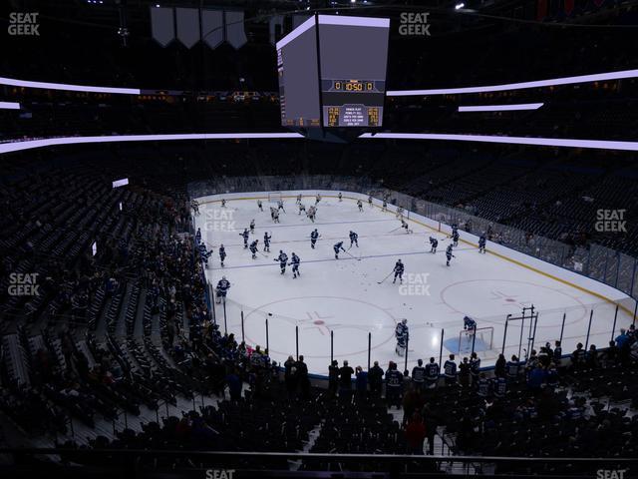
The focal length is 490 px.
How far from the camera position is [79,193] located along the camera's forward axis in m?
25.2

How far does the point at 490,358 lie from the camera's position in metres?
13.4

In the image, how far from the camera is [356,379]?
441 inches

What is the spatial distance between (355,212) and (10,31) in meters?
23.1

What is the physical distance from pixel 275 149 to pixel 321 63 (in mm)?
32417

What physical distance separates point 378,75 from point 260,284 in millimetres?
9814

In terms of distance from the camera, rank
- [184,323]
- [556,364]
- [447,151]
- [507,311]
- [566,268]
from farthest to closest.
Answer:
[447,151], [566,268], [507,311], [184,323], [556,364]

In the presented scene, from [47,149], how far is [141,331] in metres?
28.7

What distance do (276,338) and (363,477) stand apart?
38.0 ft

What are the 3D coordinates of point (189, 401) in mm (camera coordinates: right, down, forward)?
(-2559, 3211, 9711)

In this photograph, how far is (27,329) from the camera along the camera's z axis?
11.5 metres

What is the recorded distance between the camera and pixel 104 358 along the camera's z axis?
977 centimetres

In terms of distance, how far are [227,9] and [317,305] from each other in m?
27.9

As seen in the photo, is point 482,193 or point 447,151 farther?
point 447,151

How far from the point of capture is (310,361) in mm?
13250

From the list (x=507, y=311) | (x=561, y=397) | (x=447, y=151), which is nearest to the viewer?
(x=561, y=397)

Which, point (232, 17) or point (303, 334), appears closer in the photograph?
point (303, 334)

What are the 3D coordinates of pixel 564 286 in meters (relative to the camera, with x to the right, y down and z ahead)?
(9.81, 1.89, 19.56)

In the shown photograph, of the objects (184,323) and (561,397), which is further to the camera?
(184,323)

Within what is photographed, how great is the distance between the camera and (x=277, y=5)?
120ft

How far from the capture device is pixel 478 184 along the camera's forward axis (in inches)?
1348

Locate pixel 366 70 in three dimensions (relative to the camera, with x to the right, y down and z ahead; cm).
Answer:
(190, -680, 1970)

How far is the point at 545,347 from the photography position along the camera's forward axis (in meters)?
11.6
